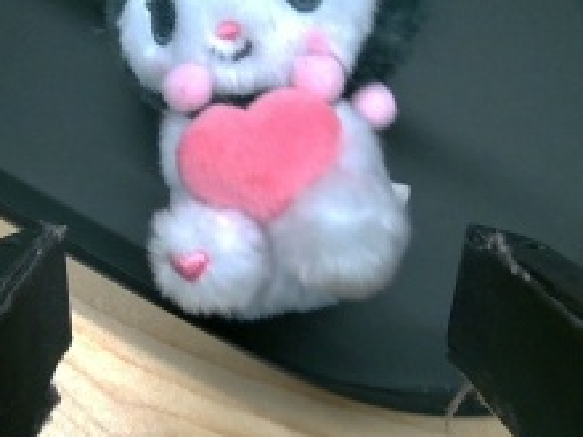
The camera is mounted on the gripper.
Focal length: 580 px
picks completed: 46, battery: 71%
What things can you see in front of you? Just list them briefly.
A plush toy, a dark flat surface, light wood, and two black gripper fingers

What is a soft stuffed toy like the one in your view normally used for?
Cuddling, play or decoration

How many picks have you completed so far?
46 picks

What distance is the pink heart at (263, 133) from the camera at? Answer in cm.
11.2 cm

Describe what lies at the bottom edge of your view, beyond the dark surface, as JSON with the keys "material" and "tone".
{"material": "wood", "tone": "light"}

